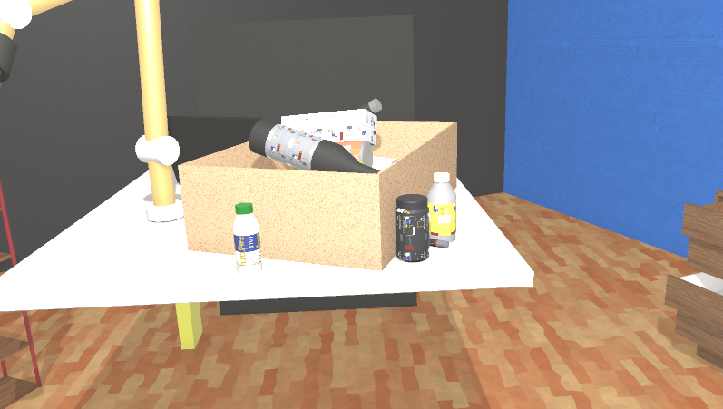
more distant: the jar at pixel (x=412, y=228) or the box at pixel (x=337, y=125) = the box
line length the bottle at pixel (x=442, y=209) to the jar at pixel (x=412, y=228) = 12 centimeters
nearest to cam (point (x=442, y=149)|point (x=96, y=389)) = point (x=442, y=149)
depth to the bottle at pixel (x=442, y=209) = 116 centimeters
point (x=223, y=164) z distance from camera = 128 centimeters
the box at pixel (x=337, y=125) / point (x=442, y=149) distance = 25 centimeters
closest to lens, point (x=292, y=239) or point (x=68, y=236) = point (x=292, y=239)
